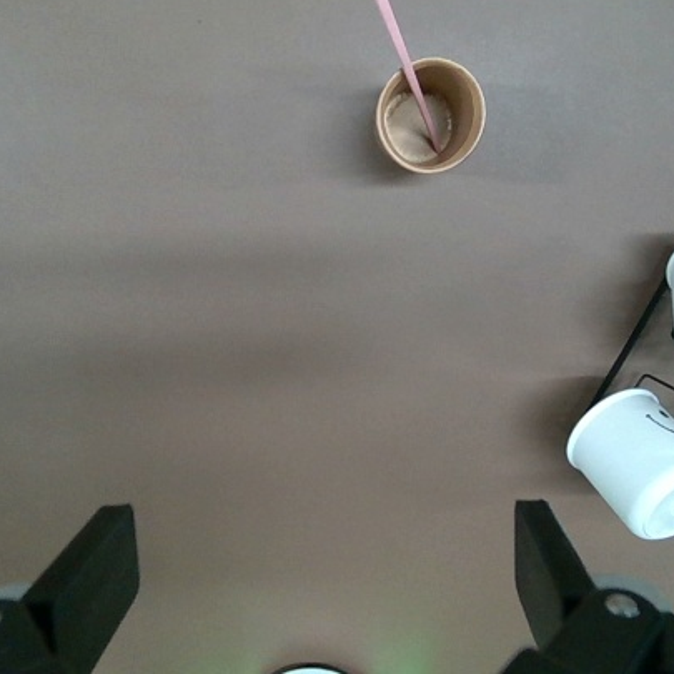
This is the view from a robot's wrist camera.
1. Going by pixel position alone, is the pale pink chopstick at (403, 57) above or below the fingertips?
Above
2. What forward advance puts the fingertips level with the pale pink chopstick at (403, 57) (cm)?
29.7 cm
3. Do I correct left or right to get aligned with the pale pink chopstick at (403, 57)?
Right
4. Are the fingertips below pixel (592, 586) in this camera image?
No
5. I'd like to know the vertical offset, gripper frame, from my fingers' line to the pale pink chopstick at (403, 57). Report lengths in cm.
17.7 cm up
